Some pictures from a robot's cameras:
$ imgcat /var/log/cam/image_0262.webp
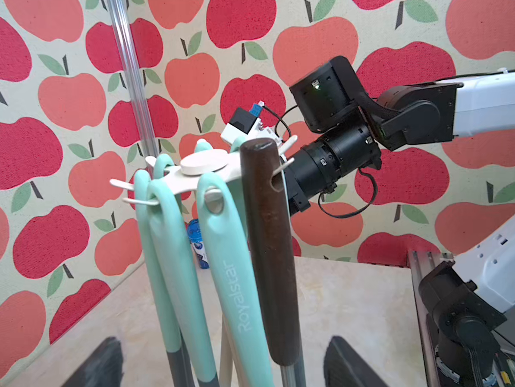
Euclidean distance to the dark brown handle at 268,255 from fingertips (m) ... 0.048
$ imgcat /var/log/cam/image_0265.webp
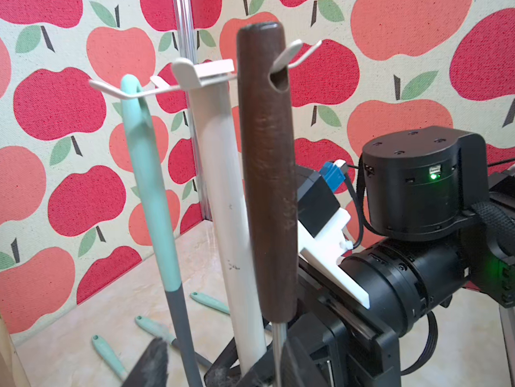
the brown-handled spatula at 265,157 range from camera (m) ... 0.098
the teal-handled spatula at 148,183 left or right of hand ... left
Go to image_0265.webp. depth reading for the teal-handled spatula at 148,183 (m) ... 0.140
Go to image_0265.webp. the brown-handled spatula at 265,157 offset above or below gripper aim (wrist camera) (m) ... up by 0.052
